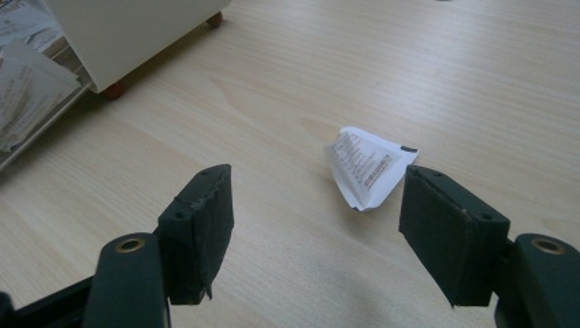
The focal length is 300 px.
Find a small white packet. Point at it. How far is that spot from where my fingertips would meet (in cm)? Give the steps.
Where the fingertips would meet: at (313, 181), depth ≈ 11.2 cm
Small white packet: at (370, 160), depth ≈ 16.6 cm
Ahead = object depth - fingertip depth = 16.6 - 11.2 = 5.4 cm
Right of the fingertips ≈ 3.6 cm
Down from the fingertips ≈ -0.8 cm
Total distance = √(ahead² + right² + down²) = √(5.4² + 3.6² + (-0.8)²) = 6.5 cm
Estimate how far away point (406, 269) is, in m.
0.139
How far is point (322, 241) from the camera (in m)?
0.149
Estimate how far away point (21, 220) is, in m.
0.159
